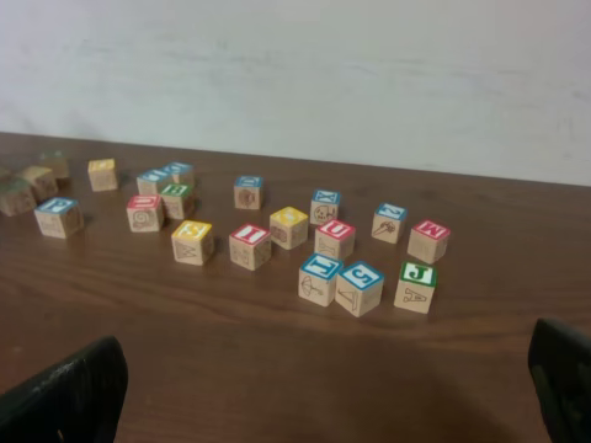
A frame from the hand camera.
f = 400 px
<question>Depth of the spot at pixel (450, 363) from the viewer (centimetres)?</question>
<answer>29.9 centimetres.</answer>
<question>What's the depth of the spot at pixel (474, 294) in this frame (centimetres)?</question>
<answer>36.6 centimetres.</answer>
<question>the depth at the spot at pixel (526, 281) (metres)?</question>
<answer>0.383 metres.</answer>
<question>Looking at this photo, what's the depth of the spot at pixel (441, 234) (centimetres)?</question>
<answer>39.6 centimetres.</answer>
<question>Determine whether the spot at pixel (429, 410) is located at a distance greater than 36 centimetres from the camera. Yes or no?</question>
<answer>No.</answer>
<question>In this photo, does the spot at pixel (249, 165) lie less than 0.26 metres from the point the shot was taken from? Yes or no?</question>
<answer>No.</answer>
